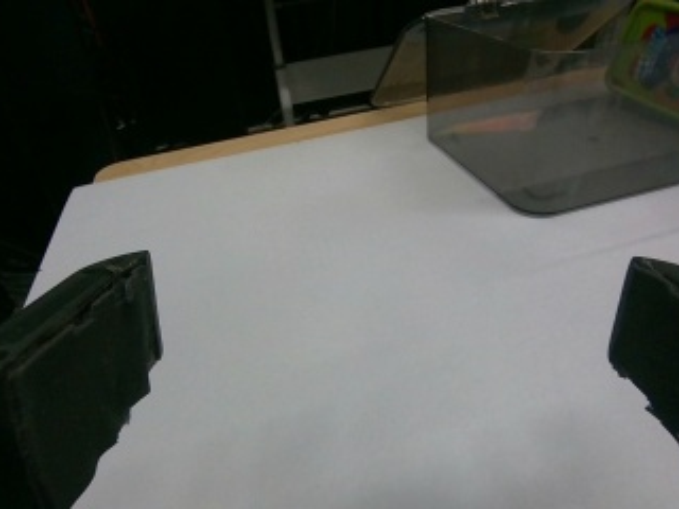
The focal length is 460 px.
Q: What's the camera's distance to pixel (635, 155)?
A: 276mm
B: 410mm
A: A
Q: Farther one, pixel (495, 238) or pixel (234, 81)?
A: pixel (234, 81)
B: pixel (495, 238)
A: A
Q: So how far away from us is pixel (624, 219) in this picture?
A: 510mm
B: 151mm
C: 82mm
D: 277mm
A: D
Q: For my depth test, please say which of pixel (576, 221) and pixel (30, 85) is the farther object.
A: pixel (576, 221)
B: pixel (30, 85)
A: B
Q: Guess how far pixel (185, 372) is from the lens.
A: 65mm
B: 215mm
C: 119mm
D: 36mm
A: B
